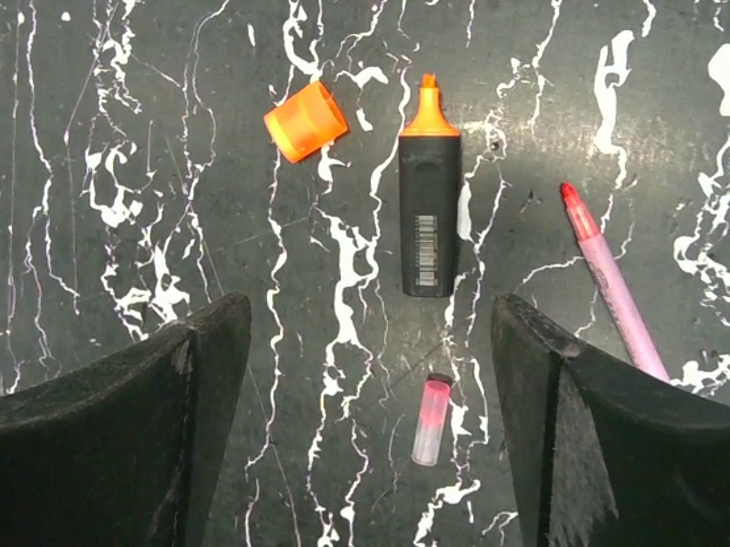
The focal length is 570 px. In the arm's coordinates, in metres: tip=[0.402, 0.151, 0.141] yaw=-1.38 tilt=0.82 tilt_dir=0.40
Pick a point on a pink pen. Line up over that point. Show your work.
Pink pen: pixel (587, 232)
Going straight down, the gripper lands at: (428, 257)
Error right in the image ≈ 0.069 m
Error up in the image ≈ 0.011 m
Image right, in the arm's axes = (cos(yaw), sin(yaw)) = (cos(-1.38), sin(-1.38)) = (0.190, -0.982)
Image up, in the arm's axes = (-sin(yaw), cos(yaw)) = (0.982, 0.190)
Move = error right × image right + error up × image up = 0.069 × (0.190, -0.982) + 0.011 × (0.982, 0.190) = (0.024, -0.066) m
Goal = tip + move = (0.402, 0.151) + (0.024, -0.066) = (0.426, 0.085) m
Distance to move = √(0.024² + (-0.066)²) = 0.070 m
Lined up before the move (within 0.02 m)? 0.070 ≥ 0.02, so no
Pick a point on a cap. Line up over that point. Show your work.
Cap: pixel (304, 122)
Going straight down, the gripper lands at: (428, 257)
Error right in the image ≈ -0.056 m
Error up in the image ≈ 0.061 m
Image right, in the arm's axes = (cos(yaw), sin(yaw)) = (cos(-1.38), sin(-1.38)) = (0.190, -0.982)
Image up, in the arm's axes = (-sin(yaw), cos(yaw)) = (0.982, 0.190)
Move = error right × image right + error up × image up = -0.056 × (0.190, -0.982) + 0.061 × (0.982, 0.190) = (0.049, 0.067) m
Goal = tip + move = (0.402, 0.151) + (0.049, 0.067) = (0.451, 0.218) m
Distance to move = √(0.049² + 0.067²) = 0.083 m
Lined up before the move (within 0.02 m)? 0.083 ≥ 0.02, so no
